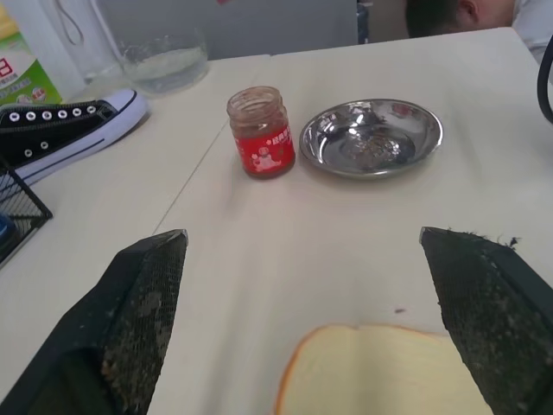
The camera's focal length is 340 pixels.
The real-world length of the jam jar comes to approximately nine centimetres.
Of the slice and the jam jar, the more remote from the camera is the jam jar.
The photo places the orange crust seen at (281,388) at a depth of nineteen centimetres.
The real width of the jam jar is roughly five centimetres.
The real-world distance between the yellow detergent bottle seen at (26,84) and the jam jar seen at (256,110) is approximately forty-one centimetres.
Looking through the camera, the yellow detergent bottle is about fifty centimetres away.
